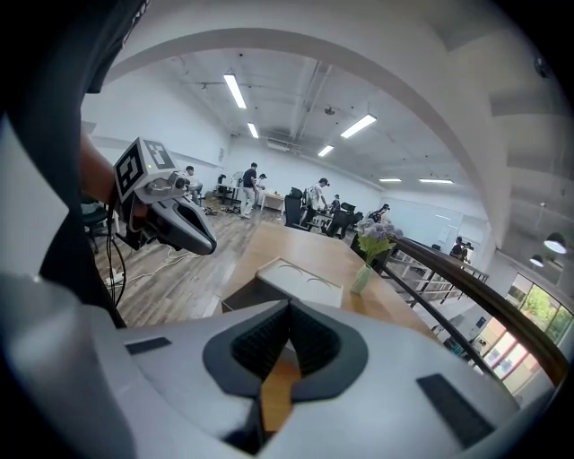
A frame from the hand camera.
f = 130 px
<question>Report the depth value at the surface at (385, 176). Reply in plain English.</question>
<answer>It's 5.2 meters away.</answer>
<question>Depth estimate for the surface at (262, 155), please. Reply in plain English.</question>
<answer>About 5.3 meters.</answer>
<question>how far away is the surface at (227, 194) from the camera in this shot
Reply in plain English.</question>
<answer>Around 5.3 meters.</answer>
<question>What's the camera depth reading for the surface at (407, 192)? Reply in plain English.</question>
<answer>Somewhere near 4.5 meters.</answer>
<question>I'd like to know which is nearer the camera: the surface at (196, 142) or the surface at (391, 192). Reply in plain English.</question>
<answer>Looks like the surface at (196, 142).</answer>
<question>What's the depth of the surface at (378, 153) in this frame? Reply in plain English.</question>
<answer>Close to 4.0 meters.</answer>
